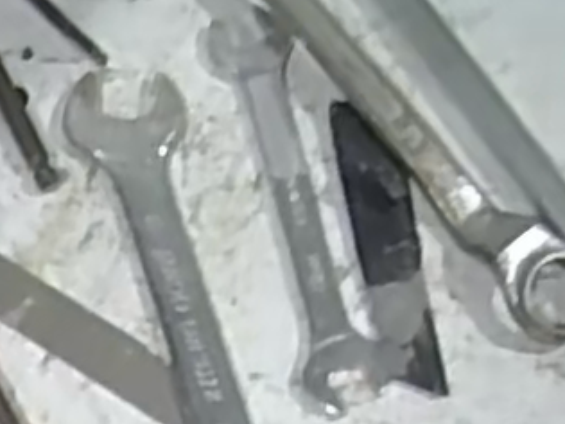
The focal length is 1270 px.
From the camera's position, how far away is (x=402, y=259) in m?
0.397

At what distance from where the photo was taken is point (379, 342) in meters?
0.388

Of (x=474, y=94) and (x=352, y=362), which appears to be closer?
(x=352, y=362)

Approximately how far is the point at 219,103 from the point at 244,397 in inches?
4.09

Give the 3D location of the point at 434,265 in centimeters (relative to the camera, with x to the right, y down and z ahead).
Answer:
(4.8, 1.7, 40.3)

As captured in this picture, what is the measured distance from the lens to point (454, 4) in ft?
1.464

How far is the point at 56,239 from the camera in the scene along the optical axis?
399mm

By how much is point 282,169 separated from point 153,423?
0.300 ft

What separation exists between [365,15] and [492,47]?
0.149 ft

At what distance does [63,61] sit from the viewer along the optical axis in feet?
1.397

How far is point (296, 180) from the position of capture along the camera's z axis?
408 mm

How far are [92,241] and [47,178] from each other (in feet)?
0.086

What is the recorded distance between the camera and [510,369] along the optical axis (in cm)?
38.9

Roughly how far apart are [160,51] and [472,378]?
0.152 metres

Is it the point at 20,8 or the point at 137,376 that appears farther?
the point at 20,8

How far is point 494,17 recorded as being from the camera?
0.446m

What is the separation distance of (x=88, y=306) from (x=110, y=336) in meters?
0.012

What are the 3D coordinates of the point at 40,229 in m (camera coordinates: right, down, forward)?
(-0.077, 0.005, 0.400)

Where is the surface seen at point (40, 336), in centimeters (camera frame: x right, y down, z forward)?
(-7.4, 3.8, 38.6)

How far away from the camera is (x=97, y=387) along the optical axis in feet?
1.244
